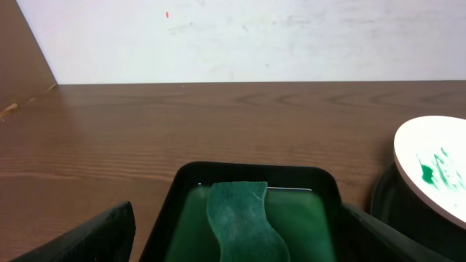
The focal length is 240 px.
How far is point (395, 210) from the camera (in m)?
0.273
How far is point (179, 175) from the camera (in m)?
0.289
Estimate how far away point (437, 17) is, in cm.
48.5
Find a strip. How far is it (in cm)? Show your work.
Pixel: (240, 218)
Opposite edges: (214, 234), (266, 218)
Span in pixels = √((266 - 214)² + (234 - 218)²) = 54 px
Real span ≈ 5.6 cm
Distance = focal length × real span / span in pixels = 240 × 5.6 / 54 = 24.9 cm
